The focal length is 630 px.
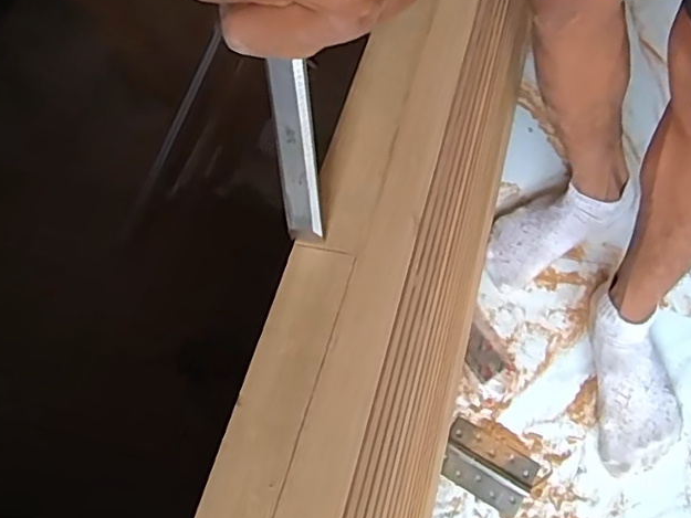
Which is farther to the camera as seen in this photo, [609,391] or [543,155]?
[543,155]

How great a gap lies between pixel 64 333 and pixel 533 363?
786 mm

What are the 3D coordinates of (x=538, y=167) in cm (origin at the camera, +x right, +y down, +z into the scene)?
(33.6, -15.8, 104.5)

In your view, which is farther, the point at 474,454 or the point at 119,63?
the point at 119,63

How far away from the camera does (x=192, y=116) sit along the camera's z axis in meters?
1.18

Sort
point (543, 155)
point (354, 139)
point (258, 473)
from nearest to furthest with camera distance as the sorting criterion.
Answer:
1. point (258, 473)
2. point (354, 139)
3. point (543, 155)

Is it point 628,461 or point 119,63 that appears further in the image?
point 119,63

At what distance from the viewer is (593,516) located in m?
0.78

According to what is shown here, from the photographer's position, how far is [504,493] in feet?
2.66

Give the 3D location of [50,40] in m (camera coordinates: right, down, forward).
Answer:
(-0.550, -0.421, 1.297)

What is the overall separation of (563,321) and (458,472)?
262mm

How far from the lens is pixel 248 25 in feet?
0.77

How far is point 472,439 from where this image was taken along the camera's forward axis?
0.84m

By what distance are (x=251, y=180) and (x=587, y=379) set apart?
2.050ft

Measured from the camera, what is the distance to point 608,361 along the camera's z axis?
2.611ft

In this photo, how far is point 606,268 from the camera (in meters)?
0.93

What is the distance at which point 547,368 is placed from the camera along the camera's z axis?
0.87 metres

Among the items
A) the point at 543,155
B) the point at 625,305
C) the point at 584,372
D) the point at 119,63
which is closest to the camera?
the point at 625,305

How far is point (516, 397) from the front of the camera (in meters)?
0.86

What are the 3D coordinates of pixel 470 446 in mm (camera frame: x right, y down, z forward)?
(171, 249, 839)

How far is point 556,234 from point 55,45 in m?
1.02

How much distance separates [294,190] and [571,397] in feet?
2.29

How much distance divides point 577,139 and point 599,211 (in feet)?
0.52
